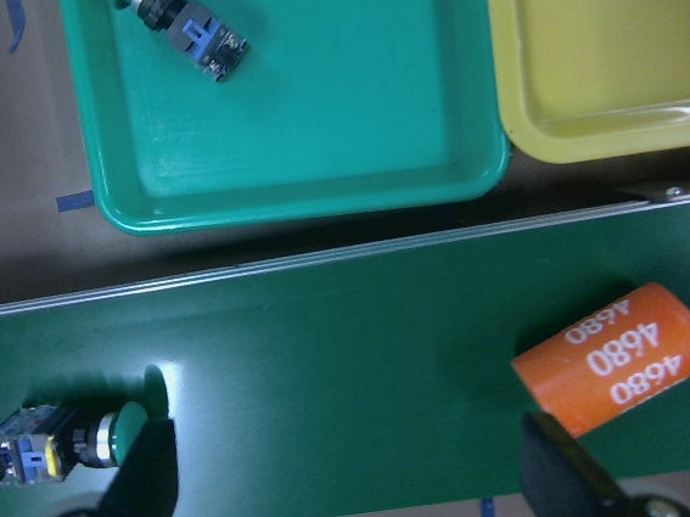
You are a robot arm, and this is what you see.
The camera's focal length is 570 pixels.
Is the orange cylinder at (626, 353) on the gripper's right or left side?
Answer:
It's right for the orange cylinder at (626, 353).
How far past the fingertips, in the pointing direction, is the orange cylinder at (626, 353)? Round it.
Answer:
Still 4 inches.
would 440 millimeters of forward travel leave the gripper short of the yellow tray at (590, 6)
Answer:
no
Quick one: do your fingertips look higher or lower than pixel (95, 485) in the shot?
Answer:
The fingertips are higher in the shot.
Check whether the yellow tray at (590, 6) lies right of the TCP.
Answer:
yes
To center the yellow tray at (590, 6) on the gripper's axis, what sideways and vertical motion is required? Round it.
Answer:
It's 6 inches right and 7 inches up in the gripper's frame.
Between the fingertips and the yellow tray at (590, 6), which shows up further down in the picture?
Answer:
The fingertips are further down in the picture.
